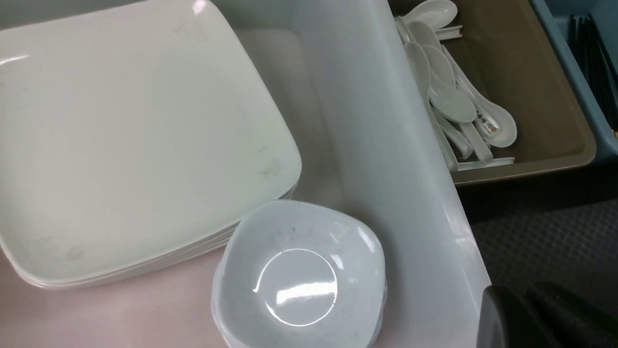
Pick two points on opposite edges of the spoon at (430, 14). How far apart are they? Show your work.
Actual span ≈ 6.8 cm
Edges: (405, 14), (456, 14)
Span in the image = 456 − 405 = 51 px
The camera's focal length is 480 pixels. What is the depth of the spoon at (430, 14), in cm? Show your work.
Distance = focal length × actual span / span in the image = 480 × 6.8 / 51 = 64.0 cm
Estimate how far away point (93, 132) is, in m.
0.421
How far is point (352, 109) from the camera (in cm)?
45.6
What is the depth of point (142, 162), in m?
0.423
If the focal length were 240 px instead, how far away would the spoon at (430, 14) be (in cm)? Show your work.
Distance = focal length × actual span / span in the image = 240 × 6.8 / 51 = 32.0 cm
